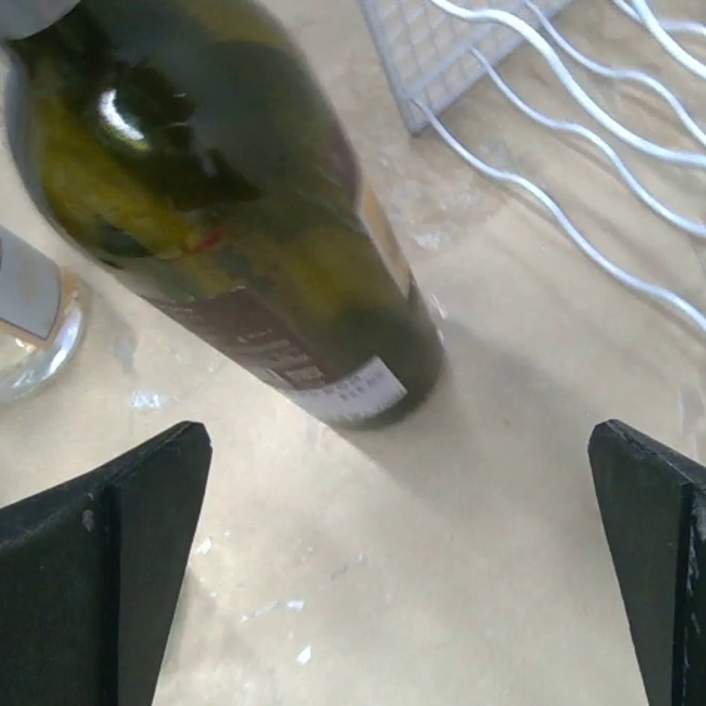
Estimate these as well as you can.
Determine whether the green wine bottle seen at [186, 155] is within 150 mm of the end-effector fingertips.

yes

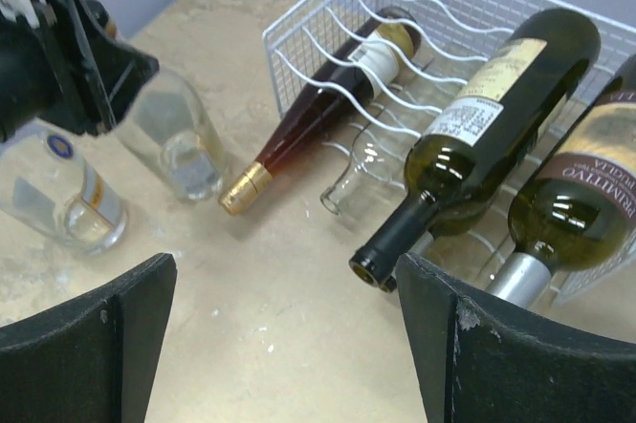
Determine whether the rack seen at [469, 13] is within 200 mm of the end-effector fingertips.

no

